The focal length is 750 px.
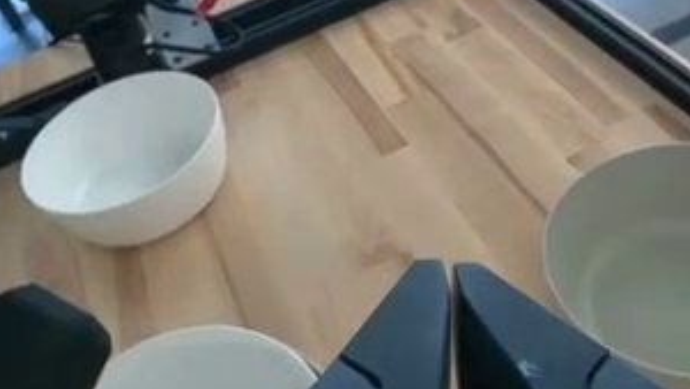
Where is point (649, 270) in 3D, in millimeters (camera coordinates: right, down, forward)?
(188, 47, 451)

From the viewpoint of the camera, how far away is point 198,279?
1.765 feet

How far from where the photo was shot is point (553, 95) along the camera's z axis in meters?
0.583

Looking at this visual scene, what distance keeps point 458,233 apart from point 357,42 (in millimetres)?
264

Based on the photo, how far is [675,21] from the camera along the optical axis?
1.953 m

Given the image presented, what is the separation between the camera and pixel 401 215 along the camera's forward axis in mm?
533

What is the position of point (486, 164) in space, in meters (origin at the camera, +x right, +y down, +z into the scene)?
(0.105, -0.022, 0.548)

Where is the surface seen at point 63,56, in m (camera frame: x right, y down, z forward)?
(-0.299, -0.148, 0.815)

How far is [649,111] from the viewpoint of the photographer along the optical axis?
0.544 meters

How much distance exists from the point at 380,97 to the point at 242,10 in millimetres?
206

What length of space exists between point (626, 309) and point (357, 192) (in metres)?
0.213

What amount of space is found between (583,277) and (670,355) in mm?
70

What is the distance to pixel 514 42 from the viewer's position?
64.4 cm

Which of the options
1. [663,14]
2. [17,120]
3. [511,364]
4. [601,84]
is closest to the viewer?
[511,364]

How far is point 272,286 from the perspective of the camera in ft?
1.697

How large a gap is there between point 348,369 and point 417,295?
0.021 metres

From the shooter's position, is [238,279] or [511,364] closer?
[511,364]

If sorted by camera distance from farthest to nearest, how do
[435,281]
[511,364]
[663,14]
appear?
[663,14] > [435,281] > [511,364]

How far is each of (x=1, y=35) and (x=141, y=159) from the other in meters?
2.289

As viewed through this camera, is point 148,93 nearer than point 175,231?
No

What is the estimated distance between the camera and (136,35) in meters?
0.683

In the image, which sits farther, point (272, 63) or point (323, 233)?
point (272, 63)

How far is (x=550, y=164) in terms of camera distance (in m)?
0.532
